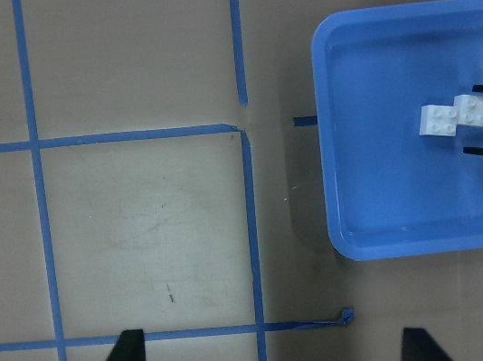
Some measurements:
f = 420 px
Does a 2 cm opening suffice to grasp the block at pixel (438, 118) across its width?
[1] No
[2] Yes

1

